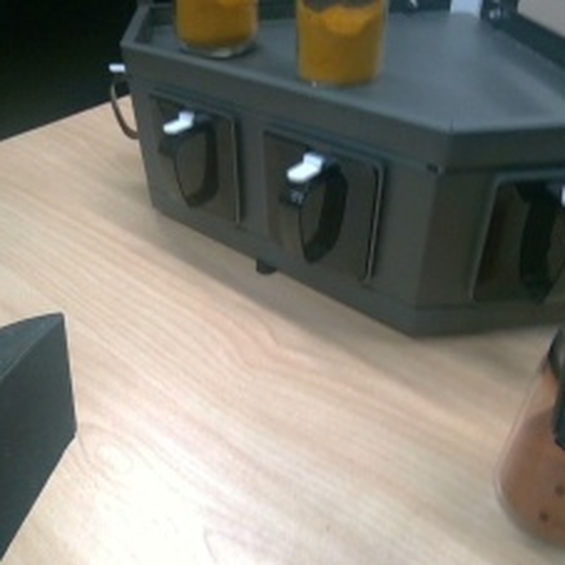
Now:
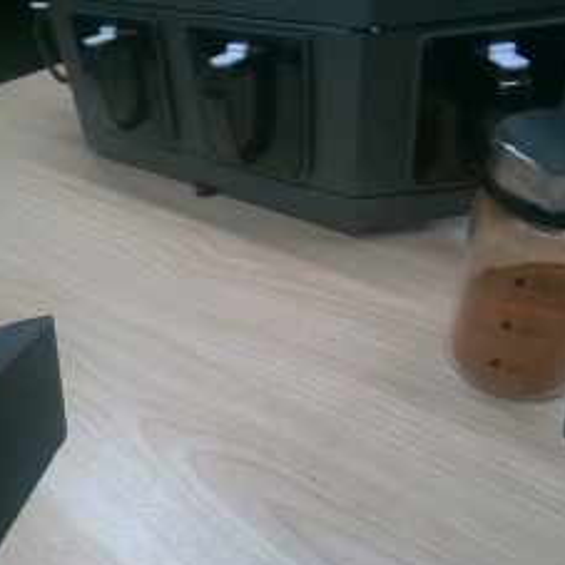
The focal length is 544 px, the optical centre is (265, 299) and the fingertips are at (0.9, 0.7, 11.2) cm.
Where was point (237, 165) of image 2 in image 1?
[302, 261]
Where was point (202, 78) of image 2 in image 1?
[275, 177]
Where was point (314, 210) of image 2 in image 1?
[373, 306]
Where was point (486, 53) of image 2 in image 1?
[559, 195]
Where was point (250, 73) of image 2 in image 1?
[322, 183]
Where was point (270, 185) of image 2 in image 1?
[331, 277]
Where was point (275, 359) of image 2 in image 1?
[329, 475]
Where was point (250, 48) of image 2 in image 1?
[326, 162]
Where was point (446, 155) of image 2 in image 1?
[509, 276]
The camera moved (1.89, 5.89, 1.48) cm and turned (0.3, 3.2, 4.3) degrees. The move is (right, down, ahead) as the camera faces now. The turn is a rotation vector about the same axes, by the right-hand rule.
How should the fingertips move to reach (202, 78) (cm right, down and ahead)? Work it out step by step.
Same point in image 1: (275, 177)
Lens distortion: small
With the camera's turn undone = (275, 177) rotated by (-0.3, -3.2, -4.3) degrees = (236, 181)
Parallax in y = 181 - 78 = 103 px
Pixels from centre = 181 - 299 = -118 px
Depth = (focal length * move down - pixels from centre * move ahead) / parallax = (544 * 5.89 - (-118) * 1.48) / 103 = (3204.16 - (-174.64)) / 103 = 3378.8 / 103 = 32.8 cm
Right of the camera = (x - centre x) * depth / focal length = (202 - 265) * 32.8 / 544 = -3.8 cm
Down from the camera = (y - centre y) * depth / focal length = (78 - 299) * 32.8 / 544 = -13.3 cm
Offset = (right, down, depth) - fingertips = (-3.8, -13.3, 32.8) - (0.9, 0.7, 11.2) = (-4.7, -14.0, 21.6) cm
Between the fingers? no
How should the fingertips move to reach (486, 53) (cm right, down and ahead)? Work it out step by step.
Same point in image 1: (559, 195)
Lens distortion: small
With the camera's turn undone = (559, 195) rotated by (-0.3, -3.2, -4.3) degrees = (512, 181)
Parallax in y = 181 - 53 = 128 px
Pixels from centre = 181 - 299 = -118 px
Depth = (focal length * move down - pixels from centre * move ahead) / parallax = (544 * 5.89 - (-118) * 1.48) / 128 = (3204.16 - (-174.64)) / 128 = 3378.8 / 128 = 26.4 cm
Right of the camera = (x - centre x) * depth / focal length = (486 - 265) * 26.4 / 544 = 10.7 cm
Down from the camera = (y - centre y) * depth / focal length = (53 - 299) * 26.4 / 544 = -11.9 cm
Offset = (right, down, depth) - fingertips = (10.7, -11.9, 26.4) - (0.9, 0.7, 11.2) = (9.8, -12.6, 15.2) cm
Between the fingers? no
